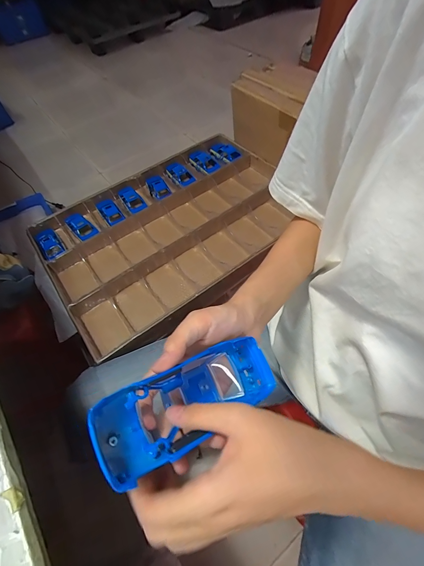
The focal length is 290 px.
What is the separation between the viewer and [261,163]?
0.851 m

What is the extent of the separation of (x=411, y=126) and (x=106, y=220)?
0.725 m

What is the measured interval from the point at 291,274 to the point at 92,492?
83.0 cm

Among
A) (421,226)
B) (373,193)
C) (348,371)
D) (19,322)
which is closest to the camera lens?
(421,226)

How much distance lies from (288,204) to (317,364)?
198mm

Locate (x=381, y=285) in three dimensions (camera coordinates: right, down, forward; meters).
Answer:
(0.140, 0.002, 0.237)

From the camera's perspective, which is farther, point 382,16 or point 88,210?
point 88,210

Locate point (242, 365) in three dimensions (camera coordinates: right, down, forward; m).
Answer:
(0.026, 0.070, 0.243)

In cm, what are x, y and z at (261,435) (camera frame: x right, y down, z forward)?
(2.9, 9.0, 16.9)

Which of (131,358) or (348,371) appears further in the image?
(131,358)

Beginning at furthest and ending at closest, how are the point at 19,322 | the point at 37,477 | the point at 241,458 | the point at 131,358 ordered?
the point at 37,477, the point at 19,322, the point at 131,358, the point at 241,458

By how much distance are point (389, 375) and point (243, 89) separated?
793 mm

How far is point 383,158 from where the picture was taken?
0.219 metres

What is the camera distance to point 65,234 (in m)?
0.778

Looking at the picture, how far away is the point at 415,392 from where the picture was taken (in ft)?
0.865

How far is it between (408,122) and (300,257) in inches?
6.28

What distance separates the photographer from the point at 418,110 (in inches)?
7.36

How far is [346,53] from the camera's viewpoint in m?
0.210

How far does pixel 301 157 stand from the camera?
11.94 inches

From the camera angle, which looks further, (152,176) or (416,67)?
(152,176)

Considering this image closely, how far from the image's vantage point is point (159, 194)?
0.812 m

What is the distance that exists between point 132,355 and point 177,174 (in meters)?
0.585

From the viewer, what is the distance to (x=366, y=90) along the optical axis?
0.213 m
